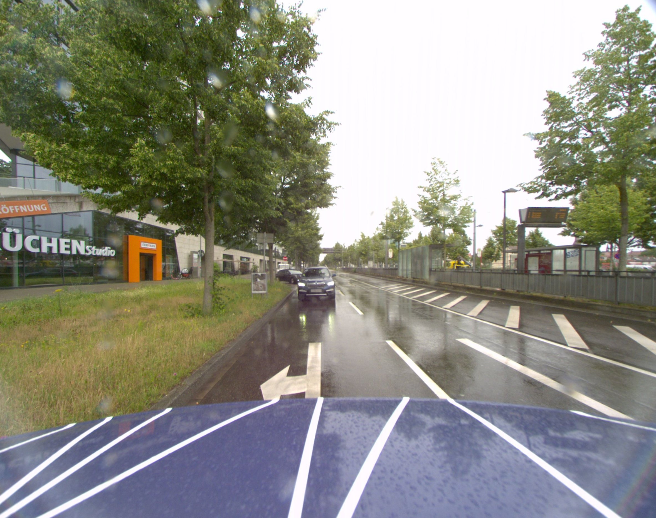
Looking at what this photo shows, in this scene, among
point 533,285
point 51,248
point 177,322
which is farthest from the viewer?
point 51,248

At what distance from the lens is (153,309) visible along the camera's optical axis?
8021 millimetres

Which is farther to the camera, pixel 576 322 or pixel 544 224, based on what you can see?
pixel 544 224

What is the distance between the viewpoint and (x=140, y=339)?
4.80 meters

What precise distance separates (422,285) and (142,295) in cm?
1713

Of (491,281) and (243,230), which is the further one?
(243,230)

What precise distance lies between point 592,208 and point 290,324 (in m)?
22.4

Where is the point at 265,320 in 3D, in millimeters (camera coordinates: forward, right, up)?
(7499, -1901, -1865)

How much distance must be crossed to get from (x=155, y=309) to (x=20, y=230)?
42.2 ft

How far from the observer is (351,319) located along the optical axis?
8.14 metres

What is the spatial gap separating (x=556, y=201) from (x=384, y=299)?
7.42 meters

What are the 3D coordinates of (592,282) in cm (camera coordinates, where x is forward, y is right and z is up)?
(772, 783, -73)

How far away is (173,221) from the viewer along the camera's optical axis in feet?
23.2

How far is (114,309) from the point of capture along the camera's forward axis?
771 cm

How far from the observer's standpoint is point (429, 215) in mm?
16937

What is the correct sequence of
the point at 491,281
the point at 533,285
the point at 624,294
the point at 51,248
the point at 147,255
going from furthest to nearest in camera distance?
1. the point at 147,255
2. the point at 51,248
3. the point at 491,281
4. the point at 533,285
5. the point at 624,294

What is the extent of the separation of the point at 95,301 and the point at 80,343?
5.67 m

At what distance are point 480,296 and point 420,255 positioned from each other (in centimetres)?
888

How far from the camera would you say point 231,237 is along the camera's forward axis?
55.9 ft

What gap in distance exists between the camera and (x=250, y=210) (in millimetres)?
9393

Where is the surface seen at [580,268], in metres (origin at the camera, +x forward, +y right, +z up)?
(20.45, 19.79, -0.77)

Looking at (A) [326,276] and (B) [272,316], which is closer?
(B) [272,316]

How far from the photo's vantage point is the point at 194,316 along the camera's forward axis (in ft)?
21.9
